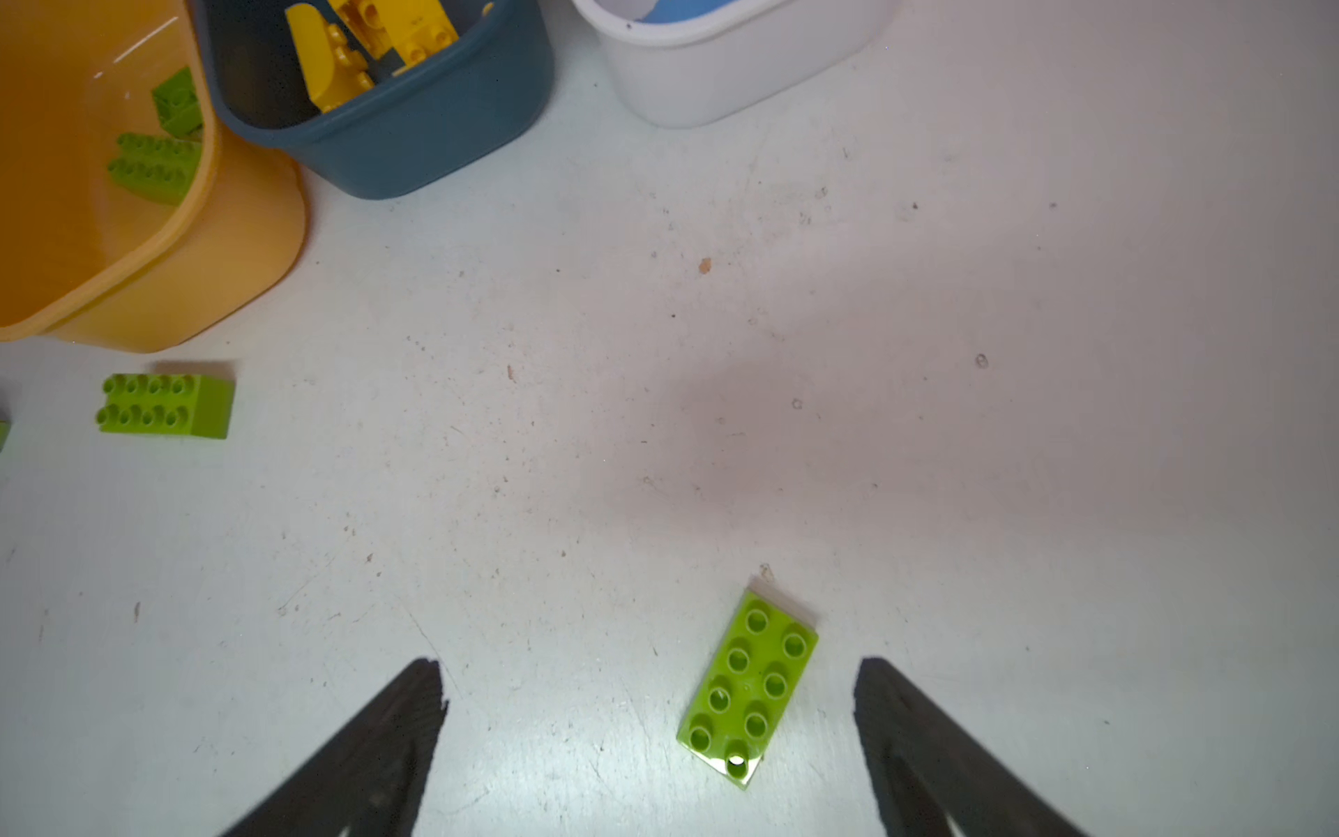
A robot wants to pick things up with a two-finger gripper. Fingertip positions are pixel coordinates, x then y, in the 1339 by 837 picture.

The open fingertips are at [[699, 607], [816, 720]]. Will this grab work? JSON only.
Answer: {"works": true}

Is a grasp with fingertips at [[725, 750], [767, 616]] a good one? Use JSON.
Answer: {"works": false, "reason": "too_narrow"}

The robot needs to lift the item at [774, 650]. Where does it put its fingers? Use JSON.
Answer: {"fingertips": [[690, 643], [806, 723]]}

